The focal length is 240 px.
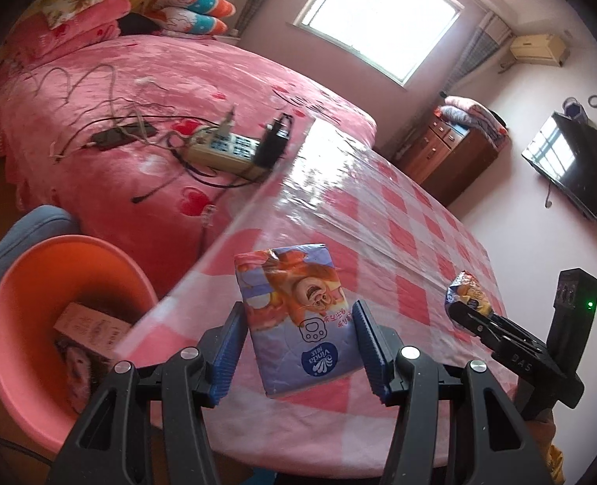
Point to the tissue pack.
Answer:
(300, 317)

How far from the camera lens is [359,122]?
1.125 metres

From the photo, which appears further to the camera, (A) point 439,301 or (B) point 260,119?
(B) point 260,119

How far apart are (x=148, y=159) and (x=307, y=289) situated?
1.187ft

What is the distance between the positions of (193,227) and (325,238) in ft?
0.529

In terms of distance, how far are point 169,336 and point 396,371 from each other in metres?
0.129

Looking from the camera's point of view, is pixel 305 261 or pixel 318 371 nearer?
pixel 318 371

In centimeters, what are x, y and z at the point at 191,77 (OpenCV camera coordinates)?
(-37.0, -57.4, 62.9)

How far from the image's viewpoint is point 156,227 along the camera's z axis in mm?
268

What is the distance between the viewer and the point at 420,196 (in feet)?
1.687

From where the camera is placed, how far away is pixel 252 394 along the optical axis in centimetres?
12.3

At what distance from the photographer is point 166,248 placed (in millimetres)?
268

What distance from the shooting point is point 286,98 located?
0.804 metres

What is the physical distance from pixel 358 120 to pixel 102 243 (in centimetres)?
128.8

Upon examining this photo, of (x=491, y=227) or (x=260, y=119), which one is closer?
(x=260, y=119)

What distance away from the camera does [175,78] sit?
58.0 centimetres

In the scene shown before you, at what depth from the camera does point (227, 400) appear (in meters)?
0.113

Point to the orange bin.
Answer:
[26,304]

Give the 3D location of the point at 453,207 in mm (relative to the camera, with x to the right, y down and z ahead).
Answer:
(1166, -265, 1525)
